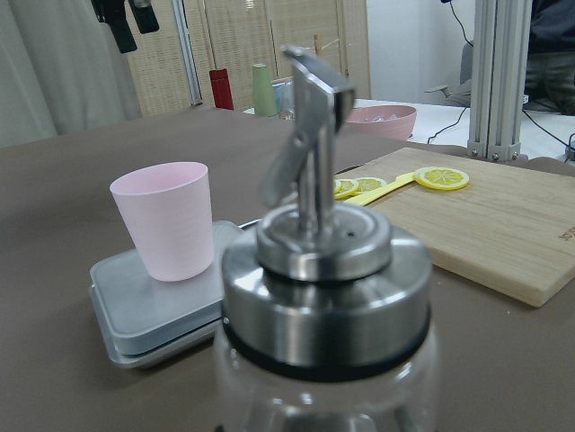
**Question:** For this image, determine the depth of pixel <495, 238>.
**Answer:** 38.6 centimeters

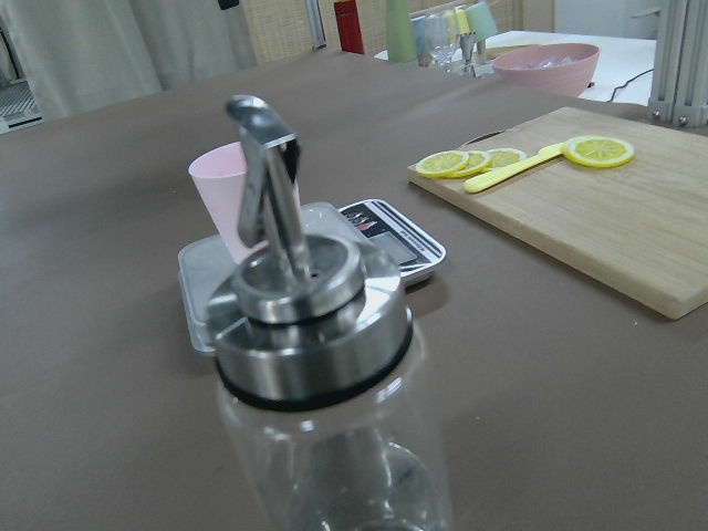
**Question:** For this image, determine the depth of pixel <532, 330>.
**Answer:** 33.9 centimeters

